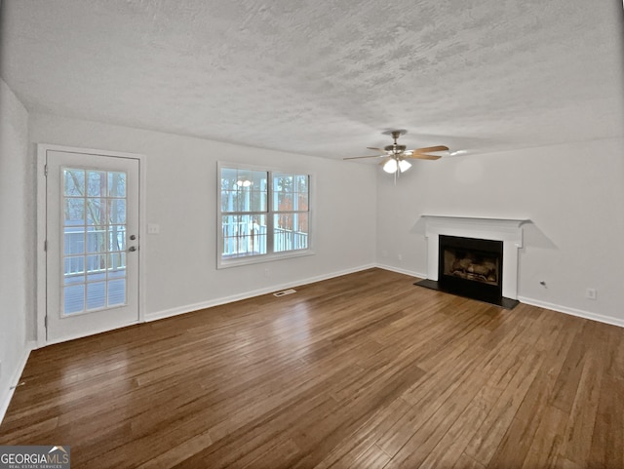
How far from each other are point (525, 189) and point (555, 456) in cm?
370

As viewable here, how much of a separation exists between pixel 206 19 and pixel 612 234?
4937mm

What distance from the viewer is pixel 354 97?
2248mm

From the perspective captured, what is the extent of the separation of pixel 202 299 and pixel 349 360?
2325 mm

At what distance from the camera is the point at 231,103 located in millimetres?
2438

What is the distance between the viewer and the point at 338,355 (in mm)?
2729

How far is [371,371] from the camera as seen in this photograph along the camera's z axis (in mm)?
2467

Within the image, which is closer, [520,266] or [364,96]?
[364,96]

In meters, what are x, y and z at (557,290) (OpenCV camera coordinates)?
(3.53, 0.80, 3.95)

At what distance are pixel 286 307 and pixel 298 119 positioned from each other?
99.2 inches

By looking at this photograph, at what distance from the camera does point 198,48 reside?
156 centimetres

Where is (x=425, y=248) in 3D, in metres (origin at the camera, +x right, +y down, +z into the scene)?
(2.26, 0.27, 5.47)

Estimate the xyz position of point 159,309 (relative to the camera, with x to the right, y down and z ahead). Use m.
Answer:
(-1.98, 0.97, 3.56)

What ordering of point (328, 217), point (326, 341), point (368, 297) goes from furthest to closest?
1. point (328, 217)
2. point (368, 297)
3. point (326, 341)

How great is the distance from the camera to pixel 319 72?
184cm

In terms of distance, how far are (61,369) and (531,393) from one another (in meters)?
4.01

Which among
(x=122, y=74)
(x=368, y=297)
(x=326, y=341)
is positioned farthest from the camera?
(x=368, y=297)

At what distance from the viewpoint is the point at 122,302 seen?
10.9 ft

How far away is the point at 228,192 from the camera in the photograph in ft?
13.6

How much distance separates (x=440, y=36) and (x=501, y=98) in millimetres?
1195

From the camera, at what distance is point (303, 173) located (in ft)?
16.4

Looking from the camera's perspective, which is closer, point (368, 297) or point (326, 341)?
point (326, 341)

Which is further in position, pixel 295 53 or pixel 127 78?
pixel 127 78
